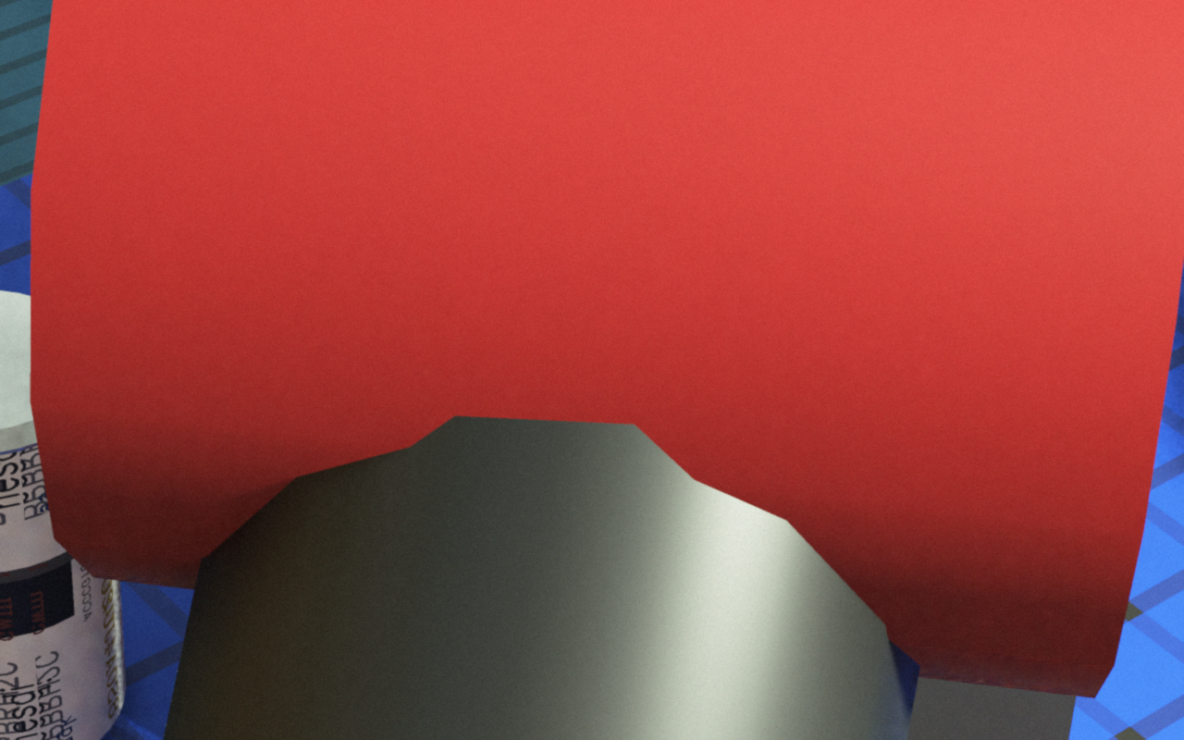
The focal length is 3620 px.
How far is it from the spot at <4, 280> over to the spot at <148, 586>?
1) 15.4 cm 2) 28.7 cm 3) 8.2 cm
1) 15.4 cm
How far is it from the spot at <996, 237> over to the spot at <75, 120>?
1) 15.6 cm 2) 8.9 cm 3) 27.6 cm 4) 48.8 cm
2) 8.9 cm
How far is it from the spot at <43, 451> over to the spot at <492, 663>?
1) 18.5 cm 2) 34.9 cm 3) 9.8 cm 4) 5.2 cm
4) 5.2 cm
closest to cam between the spot at <4, 280> and the spot at <36, 92>?
1) the spot at <36, 92> 2) the spot at <4, 280>
2) the spot at <4, 280>
the depth at the spot at <148, 586>?
1) 103.8 cm 2) 169.3 cm
1) 103.8 cm
Give me the depth of the spot at <43, 451>.
1) 36.3 cm 2) 67.7 cm
1) 36.3 cm
Find the depth of the spot at <996, 237>.
1) 15.9 cm 2) 72.7 cm 3) 7.4 cm 4) 34.0 cm
4) 34.0 cm
